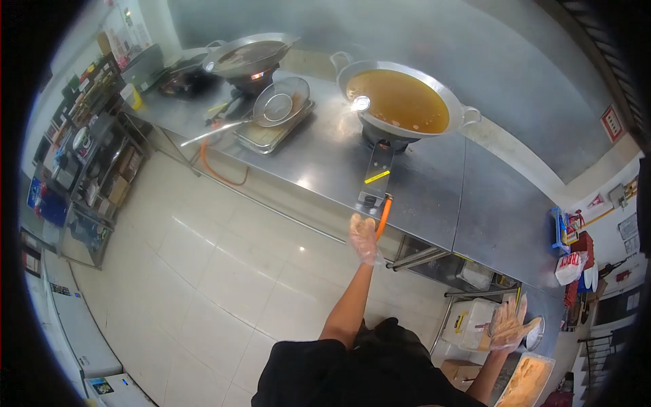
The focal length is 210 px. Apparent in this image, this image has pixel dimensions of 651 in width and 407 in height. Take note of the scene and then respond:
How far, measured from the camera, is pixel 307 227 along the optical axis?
1459 mm

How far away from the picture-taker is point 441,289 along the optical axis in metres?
1.45

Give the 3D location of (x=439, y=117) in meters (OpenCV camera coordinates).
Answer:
(0.398, -0.343, 0.697)

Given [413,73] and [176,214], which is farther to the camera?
[176,214]

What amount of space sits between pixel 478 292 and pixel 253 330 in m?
1.77

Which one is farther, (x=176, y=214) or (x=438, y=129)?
(x=176, y=214)

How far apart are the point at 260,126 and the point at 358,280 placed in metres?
0.78

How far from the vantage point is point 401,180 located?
0.85 m

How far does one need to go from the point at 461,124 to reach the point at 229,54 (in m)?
1.22

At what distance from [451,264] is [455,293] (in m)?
0.27

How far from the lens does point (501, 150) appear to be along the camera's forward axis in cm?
109.6

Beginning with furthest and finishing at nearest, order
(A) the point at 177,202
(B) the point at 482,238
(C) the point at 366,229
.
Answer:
(A) the point at 177,202 > (B) the point at 482,238 > (C) the point at 366,229

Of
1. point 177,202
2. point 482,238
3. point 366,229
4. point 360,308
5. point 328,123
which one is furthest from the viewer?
point 177,202

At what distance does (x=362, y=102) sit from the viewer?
1.850 feet

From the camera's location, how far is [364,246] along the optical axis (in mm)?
602

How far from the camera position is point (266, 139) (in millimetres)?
858

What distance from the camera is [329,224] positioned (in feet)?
4.67

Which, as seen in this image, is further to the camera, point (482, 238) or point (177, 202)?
point (177, 202)

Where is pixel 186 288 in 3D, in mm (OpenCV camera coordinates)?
(-1277, 710, 1303)

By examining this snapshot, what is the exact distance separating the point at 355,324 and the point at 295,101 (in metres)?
0.95

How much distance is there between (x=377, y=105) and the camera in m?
0.70

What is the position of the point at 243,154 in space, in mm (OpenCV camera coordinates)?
(-456, -240, 906)

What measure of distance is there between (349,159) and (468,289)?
53.91 inches
